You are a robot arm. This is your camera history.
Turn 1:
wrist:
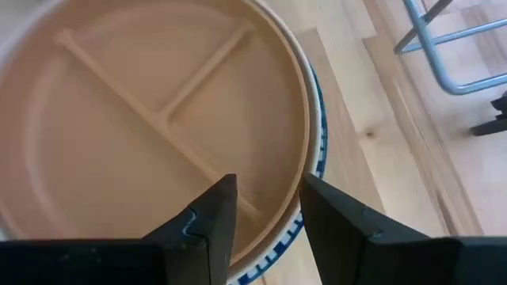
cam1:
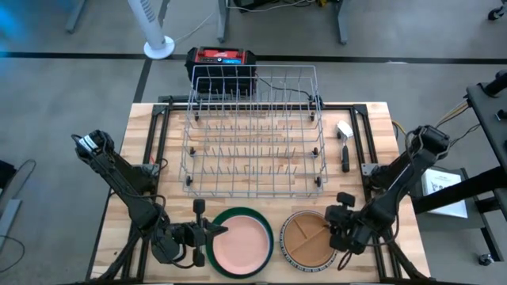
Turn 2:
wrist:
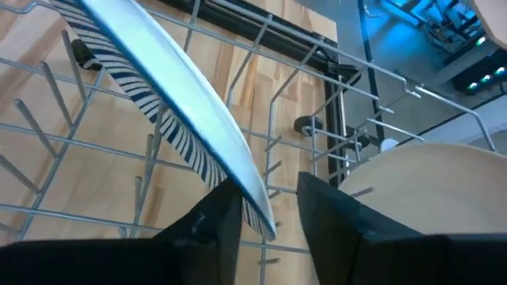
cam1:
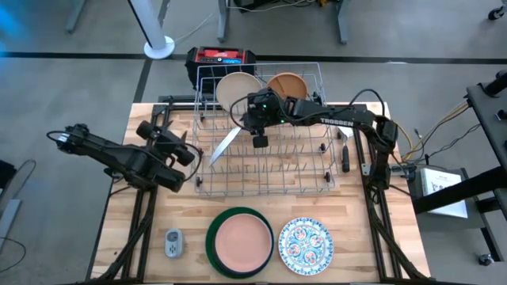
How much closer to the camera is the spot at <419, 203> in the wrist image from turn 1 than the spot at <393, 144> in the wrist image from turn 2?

160.3 cm

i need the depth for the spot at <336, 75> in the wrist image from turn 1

19.5 cm

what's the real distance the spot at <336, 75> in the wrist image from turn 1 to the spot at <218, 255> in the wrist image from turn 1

16.5 cm

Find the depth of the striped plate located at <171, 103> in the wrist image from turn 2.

7.1 cm

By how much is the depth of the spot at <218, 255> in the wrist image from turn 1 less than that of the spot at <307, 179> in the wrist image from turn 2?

2.6 cm

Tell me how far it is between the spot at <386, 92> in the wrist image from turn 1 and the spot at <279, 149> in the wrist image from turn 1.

10.4 cm

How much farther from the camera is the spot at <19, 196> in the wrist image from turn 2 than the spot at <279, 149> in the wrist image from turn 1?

9.2 cm

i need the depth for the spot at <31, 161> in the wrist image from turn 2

25.4 cm

